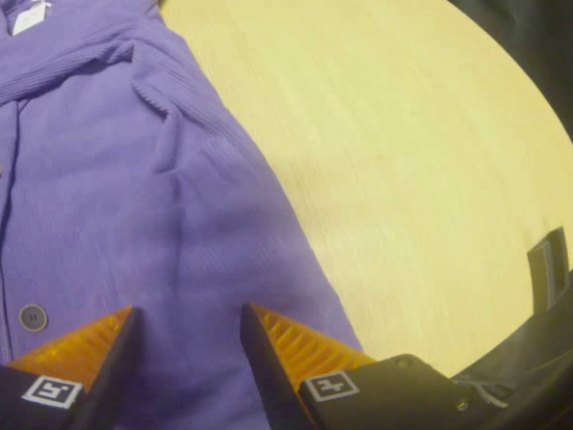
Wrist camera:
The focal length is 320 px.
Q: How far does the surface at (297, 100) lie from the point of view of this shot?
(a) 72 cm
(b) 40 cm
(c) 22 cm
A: (c)
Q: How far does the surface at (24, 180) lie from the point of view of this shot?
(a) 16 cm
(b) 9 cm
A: (a)
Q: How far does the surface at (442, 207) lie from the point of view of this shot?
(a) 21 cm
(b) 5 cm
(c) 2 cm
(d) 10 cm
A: (a)
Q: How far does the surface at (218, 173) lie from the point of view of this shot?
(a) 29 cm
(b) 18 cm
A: (b)
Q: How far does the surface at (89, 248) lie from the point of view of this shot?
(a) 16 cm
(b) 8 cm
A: (a)
